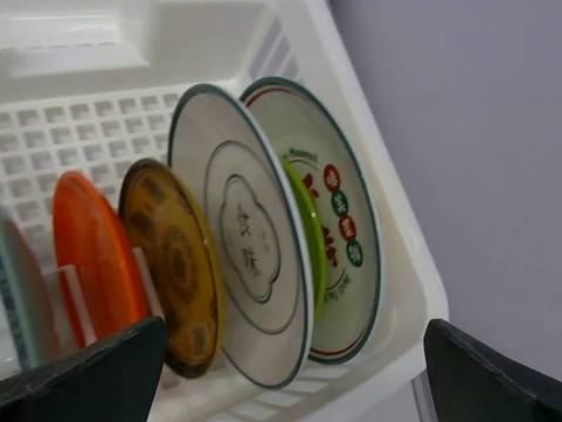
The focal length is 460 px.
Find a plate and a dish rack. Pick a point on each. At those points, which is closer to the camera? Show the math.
Plate: at (223, 159), depth ≈ 26.6 cm
Dish rack: at (49, 83), depth ≈ 36.5 cm
Depths: 26.6 < 36.5
Answer: plate
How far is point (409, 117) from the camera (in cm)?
48.2
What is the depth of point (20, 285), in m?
0.211
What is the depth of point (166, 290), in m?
0.342
